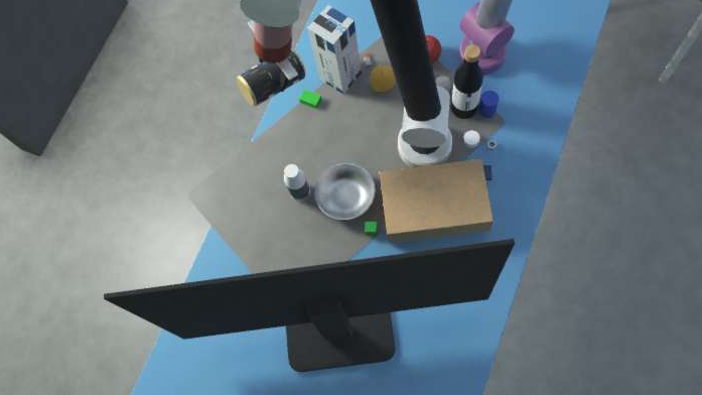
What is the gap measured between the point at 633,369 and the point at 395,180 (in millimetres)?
1166

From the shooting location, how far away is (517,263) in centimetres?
142.2

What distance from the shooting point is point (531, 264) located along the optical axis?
2241 millimetres

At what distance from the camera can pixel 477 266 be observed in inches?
41.79

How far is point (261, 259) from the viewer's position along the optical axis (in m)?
1.473

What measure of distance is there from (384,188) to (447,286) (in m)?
0.333

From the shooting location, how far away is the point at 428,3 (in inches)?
65.75

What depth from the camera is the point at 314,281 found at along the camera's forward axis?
103.4 cm

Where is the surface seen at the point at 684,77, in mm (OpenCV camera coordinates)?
(1185, -427, 2433)

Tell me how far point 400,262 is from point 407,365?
1.489 feet

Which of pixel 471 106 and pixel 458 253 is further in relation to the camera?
pixel 471 106

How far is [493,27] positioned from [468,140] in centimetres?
24.5

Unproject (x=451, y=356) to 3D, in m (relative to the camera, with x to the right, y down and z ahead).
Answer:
(0.204, 0.321, 1.366)

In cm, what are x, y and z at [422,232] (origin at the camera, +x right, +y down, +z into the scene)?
(14.9, 7.2, 140.9)

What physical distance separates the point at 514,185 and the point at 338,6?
62.6 cm

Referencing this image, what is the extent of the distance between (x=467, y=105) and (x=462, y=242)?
11.81 inches

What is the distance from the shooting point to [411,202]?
1.420 m

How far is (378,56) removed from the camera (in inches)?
64.08

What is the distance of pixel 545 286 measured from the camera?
2.211m
